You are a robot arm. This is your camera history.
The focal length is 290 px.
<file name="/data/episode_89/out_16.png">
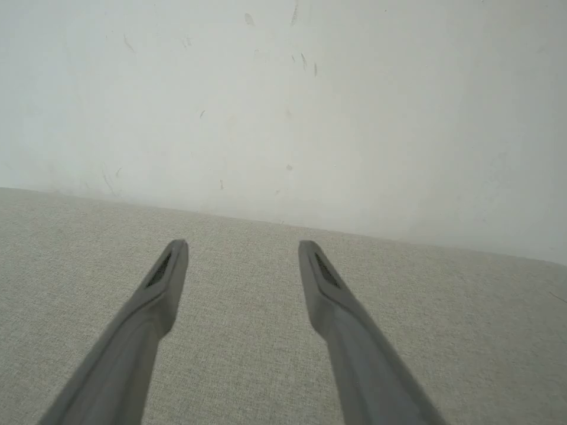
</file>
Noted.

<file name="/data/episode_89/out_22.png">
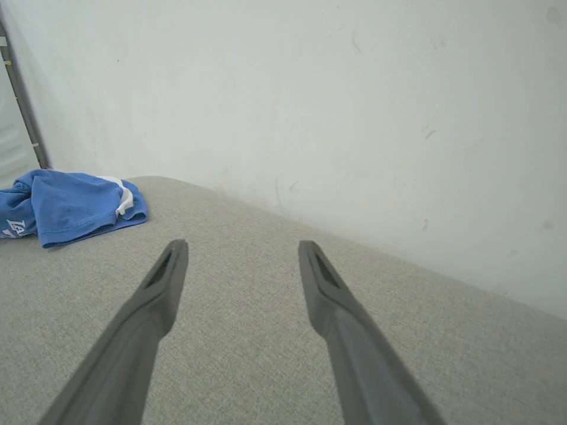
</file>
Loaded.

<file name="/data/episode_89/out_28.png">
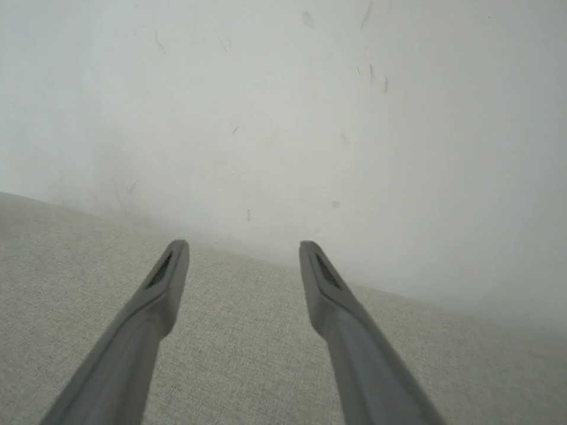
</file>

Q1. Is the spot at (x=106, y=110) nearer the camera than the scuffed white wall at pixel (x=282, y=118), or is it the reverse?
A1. scuffed white wall at pixel (x=282, y=118)

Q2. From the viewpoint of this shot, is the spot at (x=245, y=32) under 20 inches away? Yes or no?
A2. yes

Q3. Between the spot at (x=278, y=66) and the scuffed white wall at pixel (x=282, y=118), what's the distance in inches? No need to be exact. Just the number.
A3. 2

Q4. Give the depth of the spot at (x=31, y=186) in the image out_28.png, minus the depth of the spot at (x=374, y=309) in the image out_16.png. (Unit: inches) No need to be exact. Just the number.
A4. 11

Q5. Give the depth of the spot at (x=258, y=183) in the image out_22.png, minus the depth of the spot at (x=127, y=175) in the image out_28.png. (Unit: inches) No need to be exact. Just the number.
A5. 5

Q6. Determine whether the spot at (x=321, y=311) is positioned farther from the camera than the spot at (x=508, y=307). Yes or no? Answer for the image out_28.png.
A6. no

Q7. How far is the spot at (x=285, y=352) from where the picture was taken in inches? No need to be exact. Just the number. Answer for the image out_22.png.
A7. 8

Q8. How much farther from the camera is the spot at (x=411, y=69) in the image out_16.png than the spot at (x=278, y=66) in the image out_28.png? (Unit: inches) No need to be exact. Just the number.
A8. 2

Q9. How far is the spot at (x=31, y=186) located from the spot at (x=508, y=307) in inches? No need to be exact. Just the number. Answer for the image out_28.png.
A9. 34

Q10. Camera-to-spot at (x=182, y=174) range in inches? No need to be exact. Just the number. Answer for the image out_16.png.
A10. 21

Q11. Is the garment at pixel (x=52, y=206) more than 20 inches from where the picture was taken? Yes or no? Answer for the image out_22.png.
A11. no

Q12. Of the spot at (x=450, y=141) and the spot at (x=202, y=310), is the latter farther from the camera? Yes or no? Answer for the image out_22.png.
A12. no

